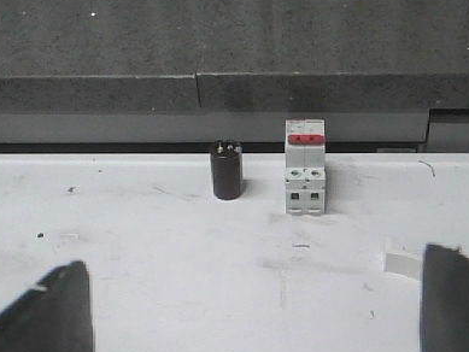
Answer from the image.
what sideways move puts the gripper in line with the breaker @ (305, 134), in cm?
4.4 cm to the right
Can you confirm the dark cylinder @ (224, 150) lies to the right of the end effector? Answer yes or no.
No
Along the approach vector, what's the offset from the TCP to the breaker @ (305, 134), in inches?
About 15.5 in
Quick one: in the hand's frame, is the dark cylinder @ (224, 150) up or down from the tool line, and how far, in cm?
12.6 cm down
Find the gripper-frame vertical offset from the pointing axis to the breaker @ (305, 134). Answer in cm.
10.6 cm down
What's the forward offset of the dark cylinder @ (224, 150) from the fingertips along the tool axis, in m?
About 0.407 m
